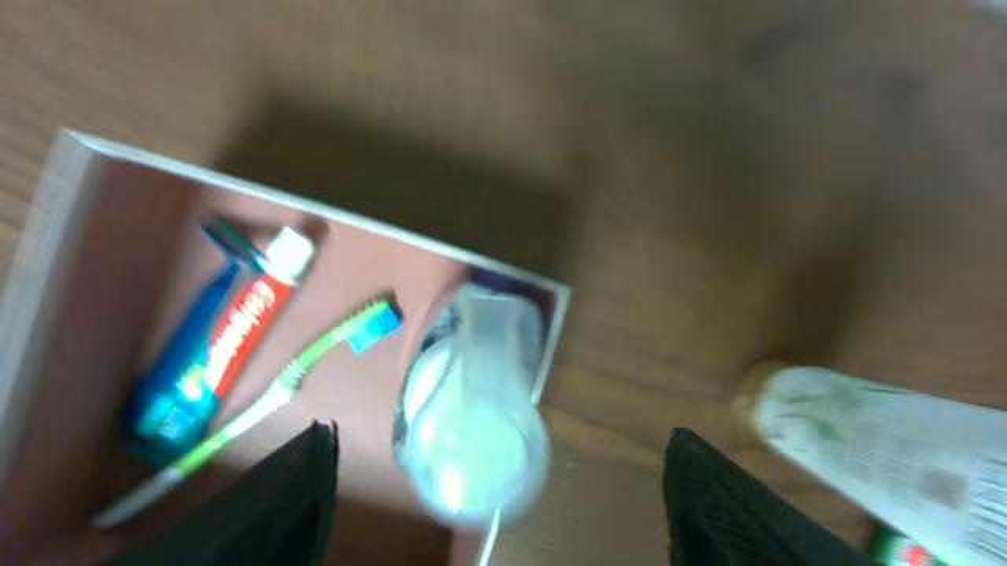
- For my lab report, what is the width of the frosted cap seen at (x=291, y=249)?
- About 2.0 centimetres.
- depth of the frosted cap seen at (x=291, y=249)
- About 26.1 centimetres.
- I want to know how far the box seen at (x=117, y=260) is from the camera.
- About 22.3 centimetres.
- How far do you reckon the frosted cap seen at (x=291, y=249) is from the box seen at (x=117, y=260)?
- About 7.3 centimetres.
